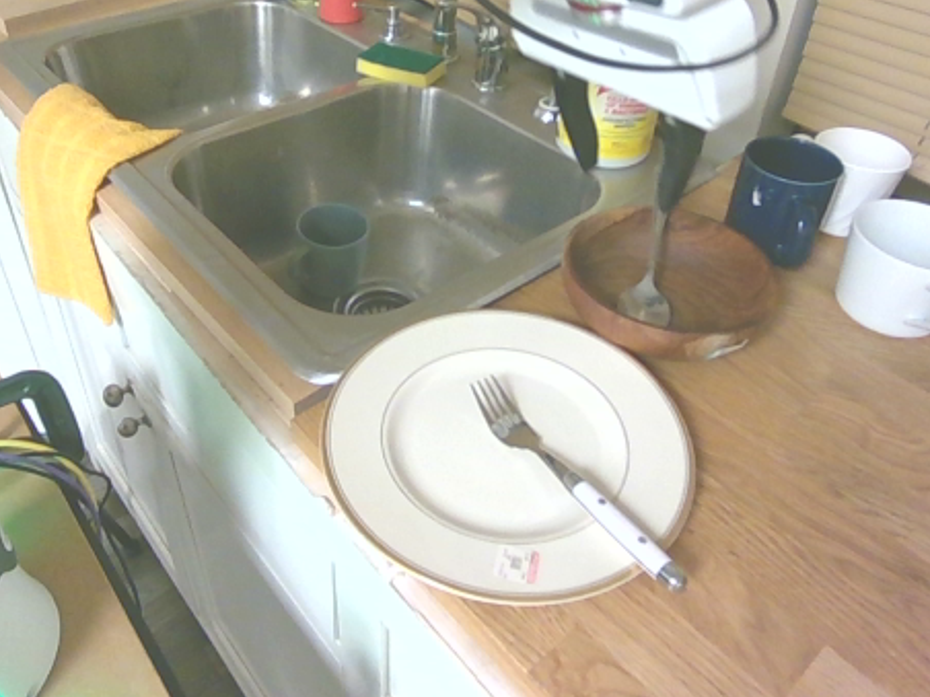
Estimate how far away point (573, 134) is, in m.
0.646
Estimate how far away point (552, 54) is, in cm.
60.4
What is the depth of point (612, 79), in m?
0.559
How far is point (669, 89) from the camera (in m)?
0.516
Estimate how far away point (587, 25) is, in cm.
55.8
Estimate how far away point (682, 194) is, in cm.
58.4
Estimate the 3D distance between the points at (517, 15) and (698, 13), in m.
0.173
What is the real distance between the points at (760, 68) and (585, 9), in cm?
11.4
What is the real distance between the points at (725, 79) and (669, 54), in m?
0.042
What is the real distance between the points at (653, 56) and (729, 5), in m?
0.056
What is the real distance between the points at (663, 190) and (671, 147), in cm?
4.2
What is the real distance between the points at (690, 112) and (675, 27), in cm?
6.1
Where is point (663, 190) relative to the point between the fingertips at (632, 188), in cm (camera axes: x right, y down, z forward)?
0.7, 0.5, -5.0
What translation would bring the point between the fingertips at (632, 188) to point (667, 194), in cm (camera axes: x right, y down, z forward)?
0.9, 0.8, -5.2
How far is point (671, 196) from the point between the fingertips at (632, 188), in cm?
5.6
